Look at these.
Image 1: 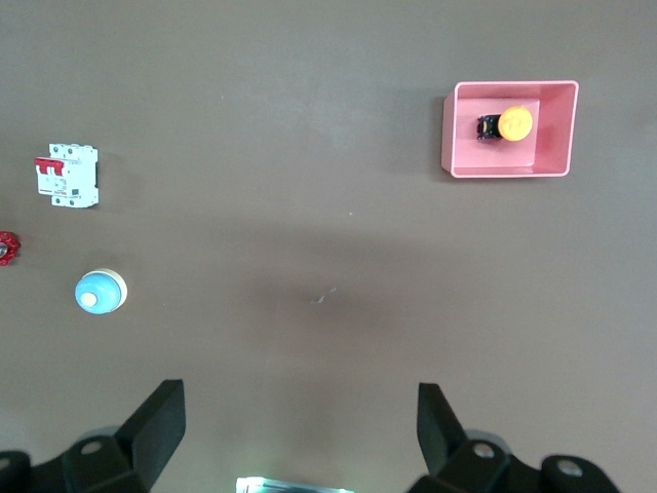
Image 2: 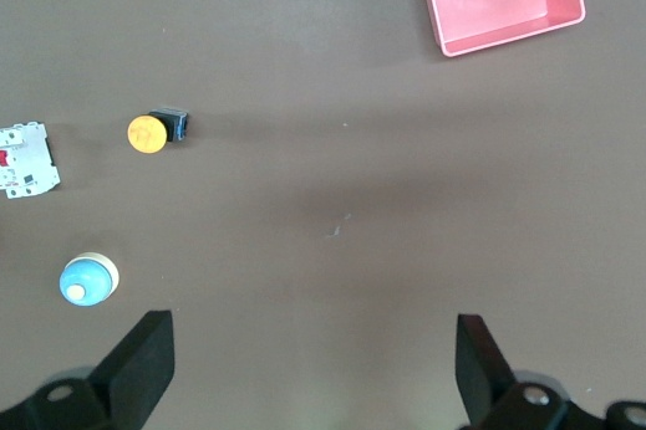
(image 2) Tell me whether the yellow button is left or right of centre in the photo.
left

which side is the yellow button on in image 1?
right

